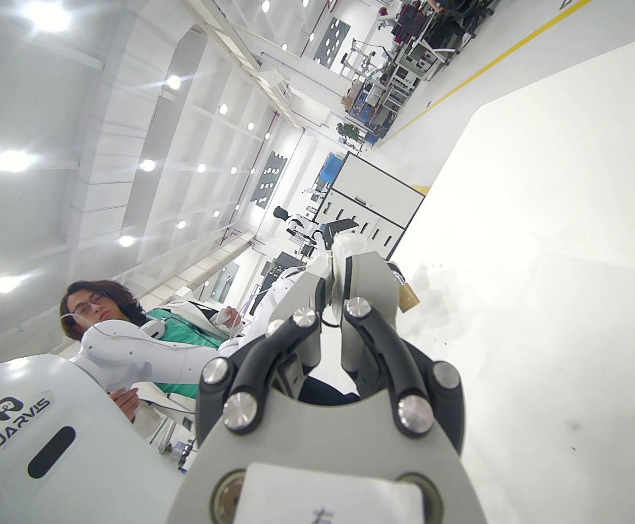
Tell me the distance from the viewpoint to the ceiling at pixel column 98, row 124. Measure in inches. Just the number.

110.2

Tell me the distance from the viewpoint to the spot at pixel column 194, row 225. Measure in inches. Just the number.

218.1

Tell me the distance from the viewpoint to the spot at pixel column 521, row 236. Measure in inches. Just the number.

11.0

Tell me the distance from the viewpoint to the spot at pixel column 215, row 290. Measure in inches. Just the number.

235.8

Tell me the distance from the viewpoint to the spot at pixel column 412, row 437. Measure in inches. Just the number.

2.1

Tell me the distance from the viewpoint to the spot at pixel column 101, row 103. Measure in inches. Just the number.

106.6

